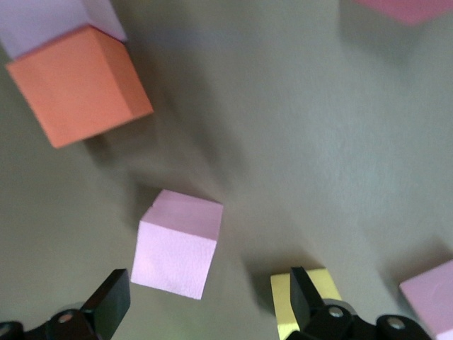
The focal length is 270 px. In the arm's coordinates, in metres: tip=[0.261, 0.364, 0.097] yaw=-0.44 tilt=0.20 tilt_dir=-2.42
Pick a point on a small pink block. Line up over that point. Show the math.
Small pink block: pixel (180, 228)
Going straight down, the gripper lands at: (220, 220)
Offset right in the picture ≈ -0.029 m
Offset up in the picture ≈ 0.003 m
Picture right, in the arm's axes = (cos(yaw), sin(yaw)) = (cos(-0.44), sin(-0.44)) = (0.905, -0.426)
Picture up, in the arm's axes = (-sin(yaw), cos(yaw)) = (0.426, 0.905)
Move = offset right × picture right + offset up × picture up = -0.029 × (0.905, -0.426) + 0.003 × (0.426, 0.905) = (-0.025, 0.015) m
Goal = tip + move = (0.261, 0.364) + (-0.025, 0.015) = (0.236, 0.379) m
Length of the move = √((-0.025)² + 0.015²) = 0.029 m
Lined up to begin with (within 0.02 m)? 0.029 ≥ 0.02, so no
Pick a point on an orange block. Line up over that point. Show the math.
Orange block: pixel (79, 83)
Going straight down, the gripper lands at: (220, 220)
Offset right in the picture ≈ -0.087 m
Offset up in the picture ≈ 0.108 m
Picture right, in the arm's axes = (cos(yaw), sin(yaw)) = (cos(-0.44), sin(-0.44)) = (0.905, -0.426)
Picture up, in the arm's axes = (-sin(yaw), cos(yaw)) = (0.426, 0.905)
Move = offset right × picture right + offset up × picture up = -0.087 × (0.905, -0.426) + 0.108 × (0.426, 0.905) = (-0.033, 0.135) m
Goal = tip + move = (0.261, 0.364) + (-0.033, 0.135) = (0.228, 0.499) m
Length of the move = √((-0.033)² + 0.135²) = 0.139 m
Lined up to begin with (within 0.02 m)? 0.139 ≥ 0.02, so no
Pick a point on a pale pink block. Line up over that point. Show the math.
Pale pink block: pixel (30, 23)
Going straight down, the gripper lands at: (220, 220)
Offset right in the picture ≈ -0.112 m
Offset up in the picture ≈ 0.144 m
Picture right, in the arm's axes = (cos(yaw), sin(yaw)) = (cos(-0.44), sin(-0.44)) = (0.905, -0.426)
Picture up, in the arm's axes = (-sin(yaw), cos(yaw)) = (0.426, 0.905)
Move = offset right × picture right + offset up × picture up = -0.112 × (0.905, -0.426) + 0.144 × (0.426, 0.905) = (-0.040, 0.178) m
Goal = tip + move = (0.261, 0.364) + (-0.040, 0.178) = (0.221, 0.542) m
Length of the move = √((-0.040)² + 0.178²) = 0.182 m
Lined up to begin with (within 0.02 m)? 0.182 ≥ 0.02, so no
